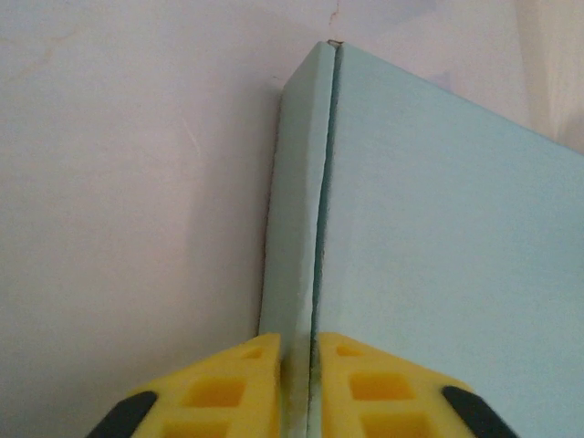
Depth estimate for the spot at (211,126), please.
The camera is 10.9 cm from the spot at (211,126).

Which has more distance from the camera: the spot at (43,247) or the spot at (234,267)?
That's the spot at (234,267).

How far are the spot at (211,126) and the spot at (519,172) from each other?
About 11.6 cm.

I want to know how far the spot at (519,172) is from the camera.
That's 13.7 cm.

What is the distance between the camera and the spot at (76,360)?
The depth is 7.8 cm.

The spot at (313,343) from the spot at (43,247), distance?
Best guess: 6.5 cm.

